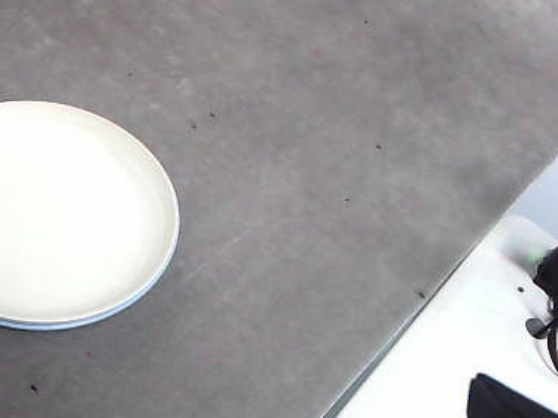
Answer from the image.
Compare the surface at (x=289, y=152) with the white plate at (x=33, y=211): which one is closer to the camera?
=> white plate at (x=33, y=211)
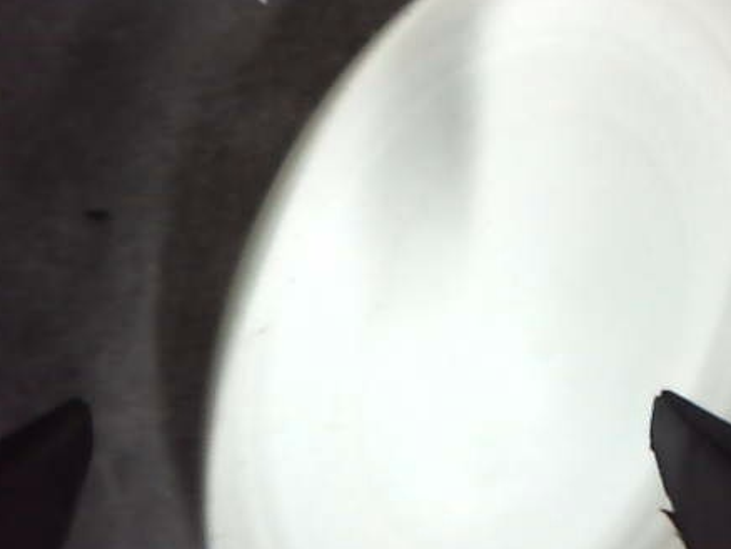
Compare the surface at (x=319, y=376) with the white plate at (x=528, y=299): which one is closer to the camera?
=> surface at (x=319, y=376)
